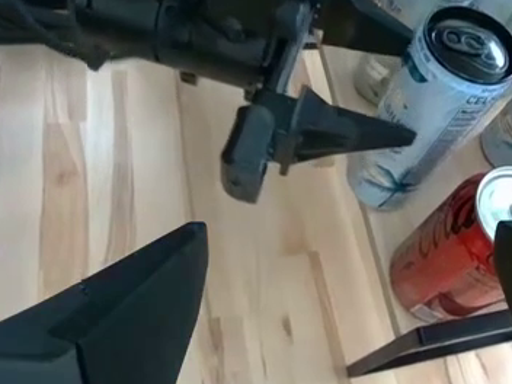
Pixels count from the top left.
Q: how far are the fingertips from the Arctic Vibe can at (460, 61), in mm? No need to be exact.

~163 mm

